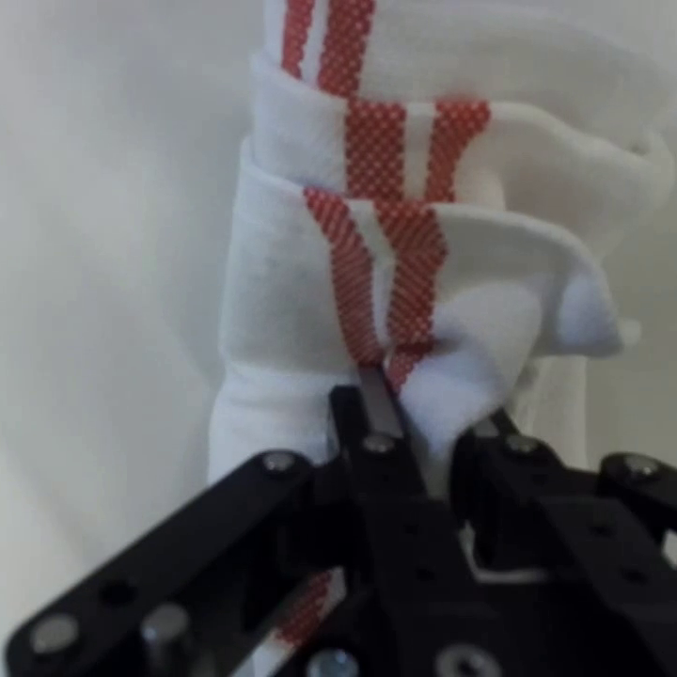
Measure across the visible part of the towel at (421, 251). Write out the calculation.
Real size ~ 7.5 cm
Edges: (231, 231), (604, 272)
Size in the image = sqrt((604 - 231)**2 + (272 - 231)**2) = 375 px
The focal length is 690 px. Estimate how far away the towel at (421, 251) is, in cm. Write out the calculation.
Depth = focal length * real size / size in the image = 690 * 7.5 / 375 = 13.8 cm
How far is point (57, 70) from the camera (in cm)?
17.7
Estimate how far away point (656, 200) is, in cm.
13.9
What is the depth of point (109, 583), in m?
0.09
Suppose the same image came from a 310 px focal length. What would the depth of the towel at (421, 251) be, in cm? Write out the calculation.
Depth = focal length * real size / size in the image = 310 * 7.5 / 375 = 6.2 cm
